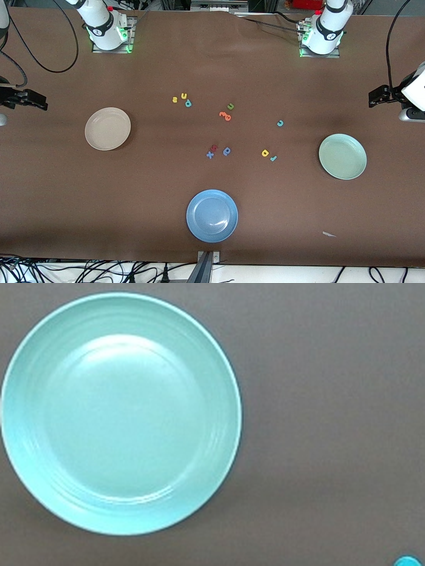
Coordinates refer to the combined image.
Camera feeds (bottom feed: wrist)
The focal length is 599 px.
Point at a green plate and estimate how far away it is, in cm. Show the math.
Location: (120, 414)
Endpoints: (66, 304), (175, 523)
Size in pixels = √((175 - 66)² + (523 - 304)²) = 245 px
Real size ≈ 19.8 cm
Distance = focal length × real size / size in pixels = 599 × 19.8 / 245 = 48.4 cm
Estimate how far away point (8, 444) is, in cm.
49.1
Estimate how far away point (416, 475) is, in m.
0.519
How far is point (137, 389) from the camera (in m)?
0.502
